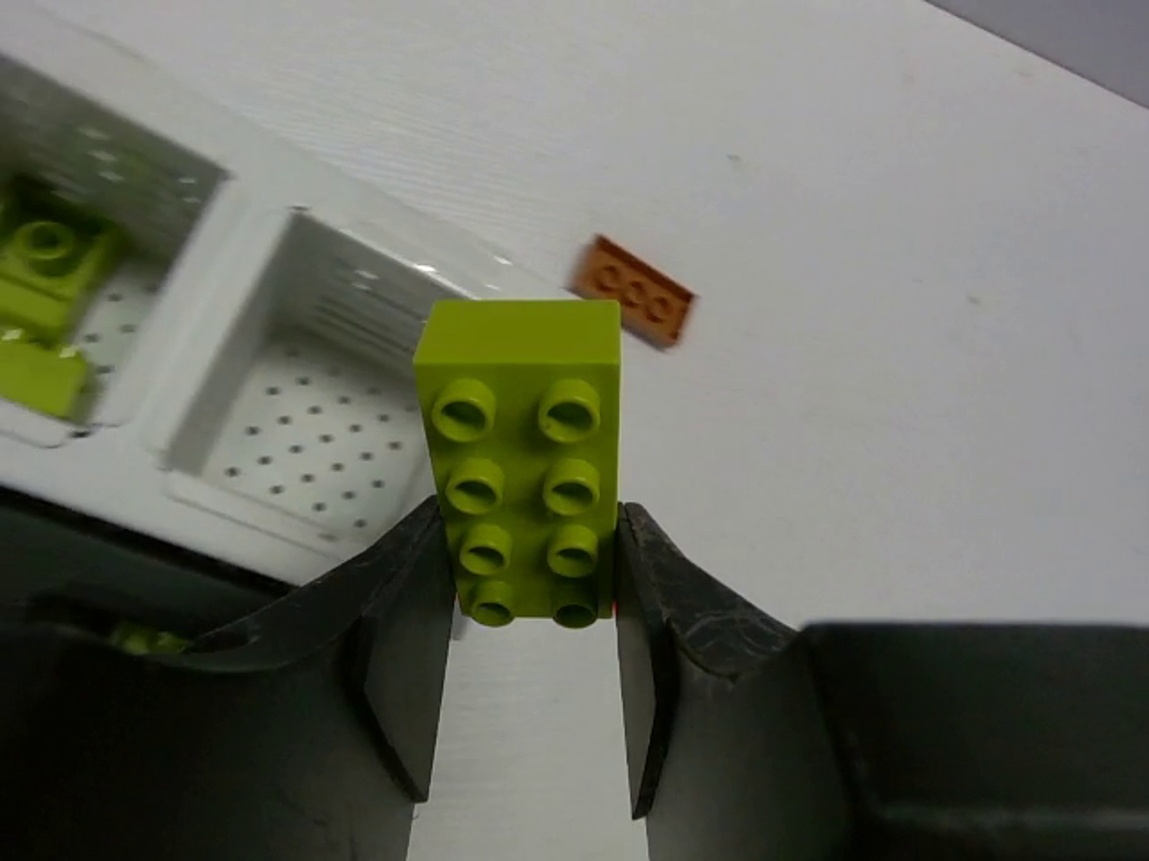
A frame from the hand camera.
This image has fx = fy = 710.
- If you ran a tape measure from the lens to each object, which of the green brick located at (516,377) or the orange brick located at (656,304) would give the smaller reading?
- the green brick
- If the slotted white plastic box located at (254,431) were pushed a little toward the right edge of the frame, would it get farther from the centre?
- no
- If this photo were cropped to just its right half, would most of the slotted white plastic box located at (254,431) survive the crop?
- no
- Working leftmost-first in the camera view, which should be grasped before the other, the lime brick located at (42,377) or the orange brick located at (656,304)?
- the lime brick
- To push the lime brick located at (42,377) away from the orange brick located at (656,304), should I put my hand on the left or right side of the lime brick located at (42,377), as seen from the camera?
- right
- With depth measured from the camera, does `depth(the orange brick located at (656,304)) < depth(the lime brick located at (42,377))` hold?
- no
